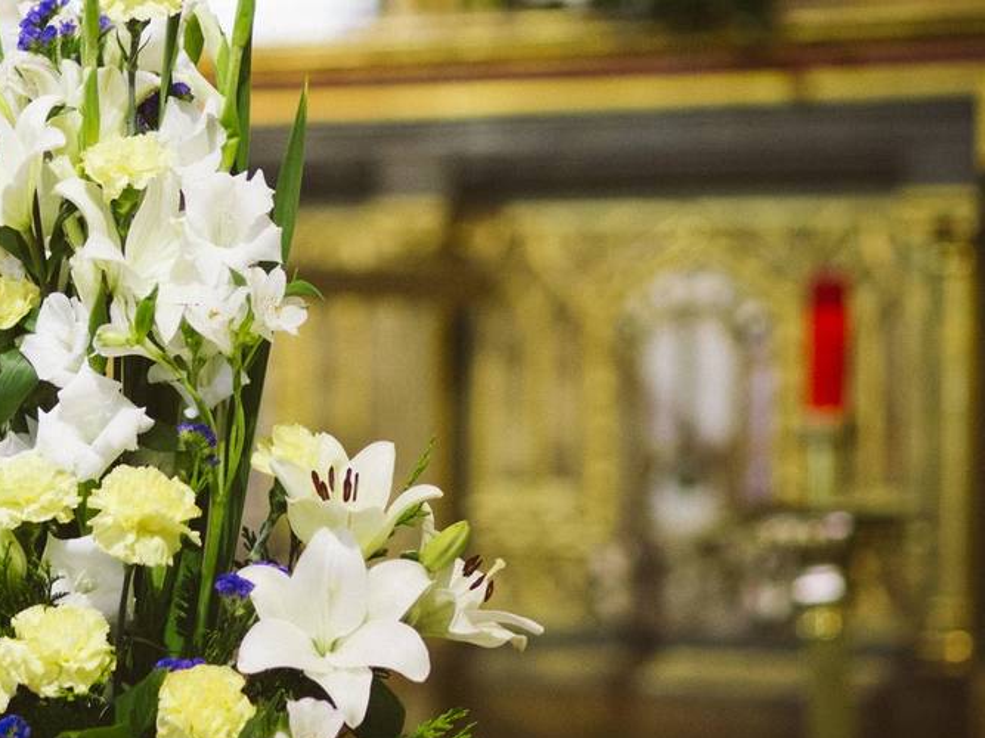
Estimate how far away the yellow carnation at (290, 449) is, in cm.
245.5
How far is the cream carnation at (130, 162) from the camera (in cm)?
241.2
